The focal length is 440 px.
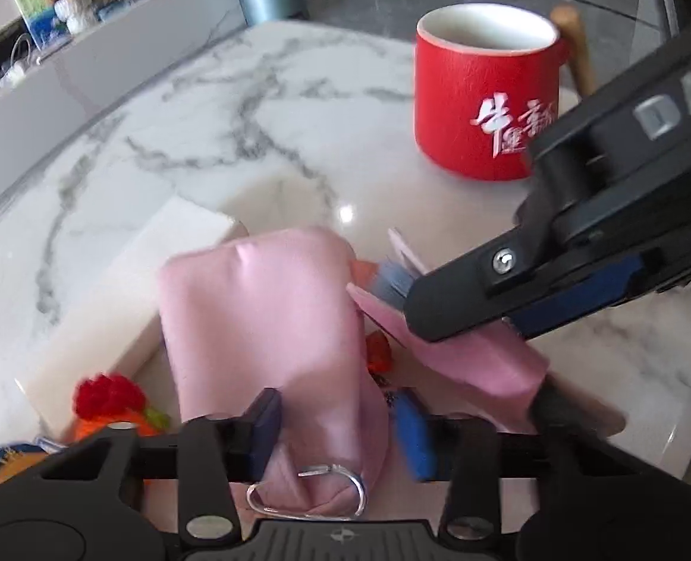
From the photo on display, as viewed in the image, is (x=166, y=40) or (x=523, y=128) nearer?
(x=523, y=128)

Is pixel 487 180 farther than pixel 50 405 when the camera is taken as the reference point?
Yes

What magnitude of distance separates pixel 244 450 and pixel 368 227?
0.18 metres

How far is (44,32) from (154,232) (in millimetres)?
1660

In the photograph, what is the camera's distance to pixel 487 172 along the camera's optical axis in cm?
24.3

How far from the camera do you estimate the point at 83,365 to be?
0.20m

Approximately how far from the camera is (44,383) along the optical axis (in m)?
0.19

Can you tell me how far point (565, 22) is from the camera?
0.687 ft

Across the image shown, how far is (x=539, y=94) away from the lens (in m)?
0.21

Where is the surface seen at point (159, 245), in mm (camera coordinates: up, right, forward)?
(20, -105, 235)

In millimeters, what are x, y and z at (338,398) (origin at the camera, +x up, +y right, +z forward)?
(-41, -3, 152)

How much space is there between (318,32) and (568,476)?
0.51 metres

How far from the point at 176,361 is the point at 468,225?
17.1 centimetres

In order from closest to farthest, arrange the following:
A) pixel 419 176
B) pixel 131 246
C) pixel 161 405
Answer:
pixel 161 405 < pixel 131 246 < pixel 419 176

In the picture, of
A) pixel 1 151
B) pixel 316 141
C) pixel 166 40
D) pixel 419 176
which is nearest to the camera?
pixel 419 176

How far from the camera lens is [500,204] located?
25.2 cm

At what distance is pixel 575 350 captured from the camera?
190 millimetres

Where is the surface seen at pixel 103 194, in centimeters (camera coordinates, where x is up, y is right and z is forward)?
(7.4, -20.3, 33.1)

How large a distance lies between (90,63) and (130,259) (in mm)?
1473

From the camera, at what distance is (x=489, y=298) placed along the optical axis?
0.10 metres

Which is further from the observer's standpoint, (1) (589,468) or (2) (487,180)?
(2) (487,180)

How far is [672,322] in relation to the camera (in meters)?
0.19

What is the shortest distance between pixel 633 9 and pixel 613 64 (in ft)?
2.65
